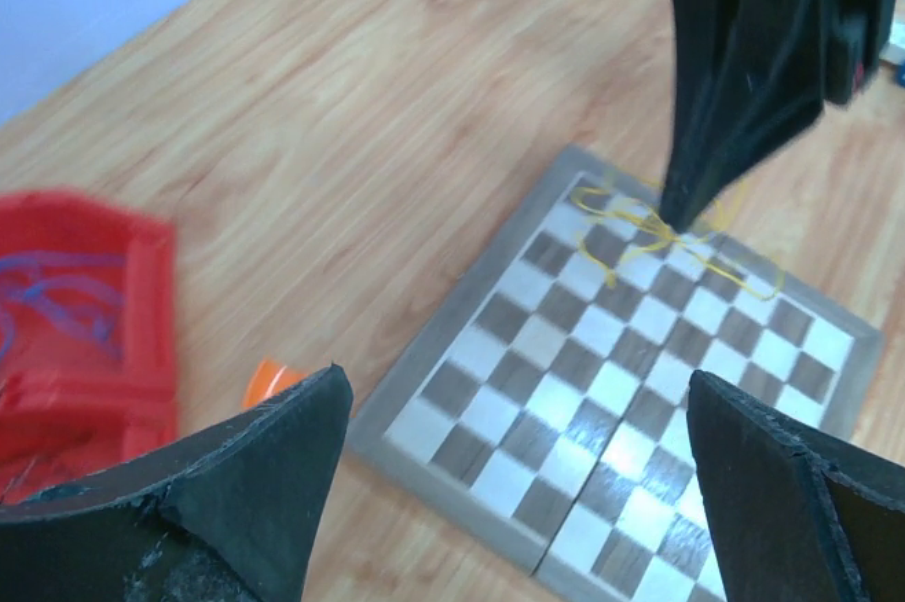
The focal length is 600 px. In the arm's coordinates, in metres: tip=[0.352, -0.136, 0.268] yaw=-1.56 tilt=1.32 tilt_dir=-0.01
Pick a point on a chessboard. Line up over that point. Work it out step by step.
Chessboard: at (520, 421)
Spot straight below the gripper: (479, 501)
Error right in the image ≈ 0.025 m
Error up in the image ≈ 0.051 m
Image right, in the arm's axes = (cos(yaw), sin(yaw)) = (cos(-1.56), sin(-1.56)) = (0.011, -1.000)
Image up, in the arm's axes = (-sin(yaw), cos(yaw)) = (1.000, 0.011)
Move = error right × image right + error up × image up = 0.025 × (0.011, -1.000) + 0.051 × (1.000, 0.011) = (0.051, -0.024) m
New position = tip + move = (0.352, -0.136) + (0.051, -0.024) = (0.403, -0.160) m
Length of the move = √(0.051² + (-0.024)²) = 0.056 m
Lined up before the move (within 0.02 m)? 0.056 ≥ 0.02, so no
